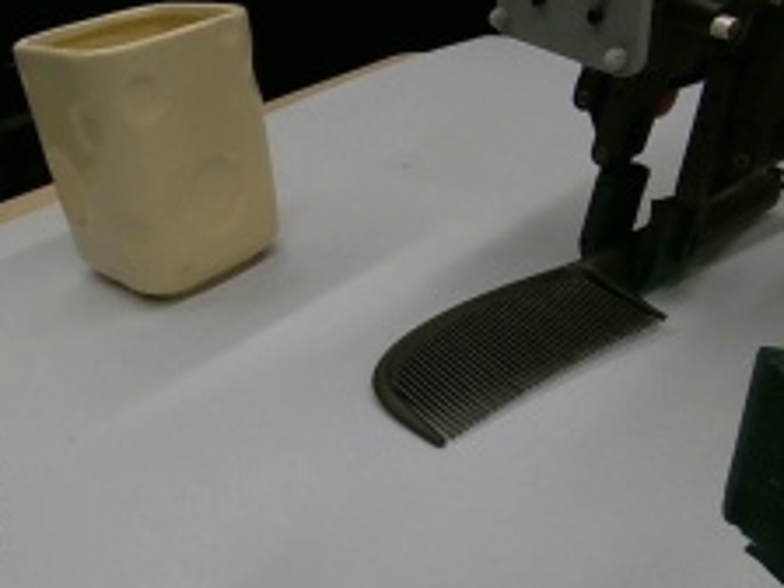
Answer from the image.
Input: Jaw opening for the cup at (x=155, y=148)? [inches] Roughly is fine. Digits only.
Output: 4
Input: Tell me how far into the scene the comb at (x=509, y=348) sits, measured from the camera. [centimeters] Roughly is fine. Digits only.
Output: 28
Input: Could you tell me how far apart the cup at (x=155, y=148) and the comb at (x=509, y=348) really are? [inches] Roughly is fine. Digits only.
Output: 6
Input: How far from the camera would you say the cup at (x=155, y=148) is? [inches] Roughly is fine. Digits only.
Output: 12
